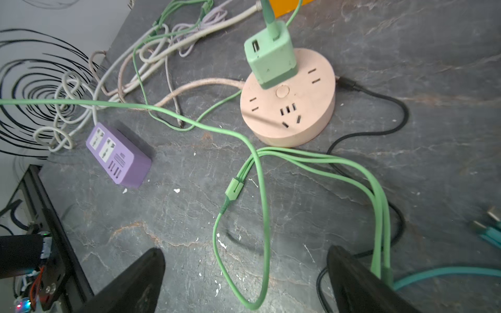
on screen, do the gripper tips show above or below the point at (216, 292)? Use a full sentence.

In the image, the gripper tips are above the point at (216, 292).

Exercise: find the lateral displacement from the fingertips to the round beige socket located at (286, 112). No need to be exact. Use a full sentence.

The horizontal offset in the image from the tool tip to the round beige socket located at (286, 112) is 2in right.

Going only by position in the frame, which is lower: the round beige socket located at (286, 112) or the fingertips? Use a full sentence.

In the frame, the fingertips appear lower than the round beige socket located at (286, 112).

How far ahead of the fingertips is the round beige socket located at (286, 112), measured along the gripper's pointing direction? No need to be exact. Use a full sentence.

Along the gripper's pointing direction, the round beige socket located at (286, 112) lies ahead of the fingertips by 5in.

